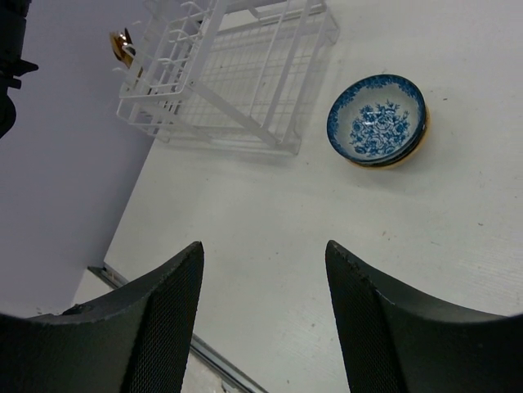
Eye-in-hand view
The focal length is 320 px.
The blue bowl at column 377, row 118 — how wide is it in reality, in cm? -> About 11.7 centimetres, judging by the image.
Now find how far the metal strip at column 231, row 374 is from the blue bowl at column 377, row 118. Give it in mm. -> It comes to 436 millimetres.
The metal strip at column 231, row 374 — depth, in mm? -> The depth is 493 millimetres.
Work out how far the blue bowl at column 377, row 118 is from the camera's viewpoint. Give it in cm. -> 43.8 centimetres.
